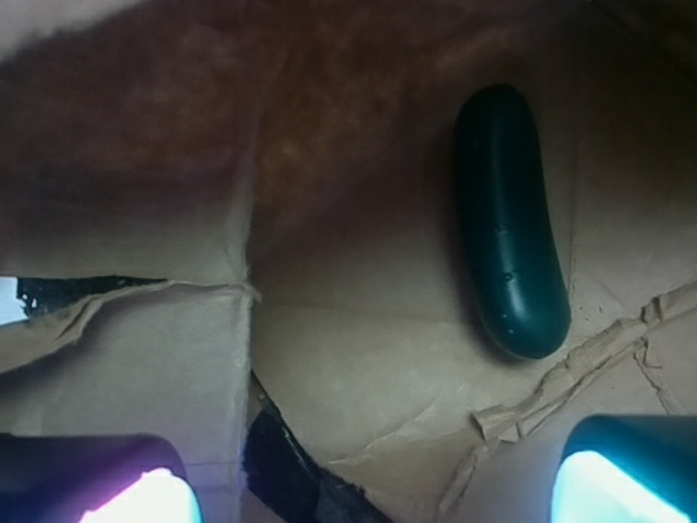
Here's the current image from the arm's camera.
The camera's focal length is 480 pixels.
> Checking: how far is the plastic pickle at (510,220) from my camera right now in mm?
126 mm
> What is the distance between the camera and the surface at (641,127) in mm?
144 mm
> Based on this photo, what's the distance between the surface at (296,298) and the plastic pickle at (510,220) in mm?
63 mm
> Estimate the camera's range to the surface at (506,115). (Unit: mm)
132 mm
